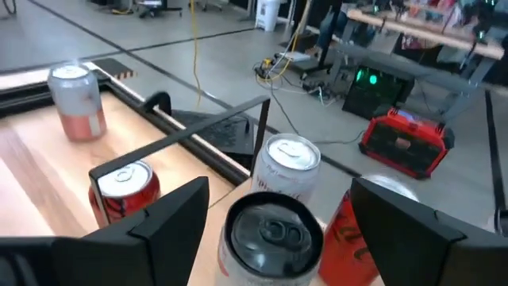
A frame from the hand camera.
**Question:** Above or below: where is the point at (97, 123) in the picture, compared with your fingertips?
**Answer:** Above.

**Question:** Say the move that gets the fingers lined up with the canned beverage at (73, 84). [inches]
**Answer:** 11.6 left; 0.1 up

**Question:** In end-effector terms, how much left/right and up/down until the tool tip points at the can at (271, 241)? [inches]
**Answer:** 0.1 left; 1.4 down

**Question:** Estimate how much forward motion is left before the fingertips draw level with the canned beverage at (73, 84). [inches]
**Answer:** 11.9

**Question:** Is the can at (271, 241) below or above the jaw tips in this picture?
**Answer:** Below.

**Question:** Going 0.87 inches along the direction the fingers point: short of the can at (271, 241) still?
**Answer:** No.

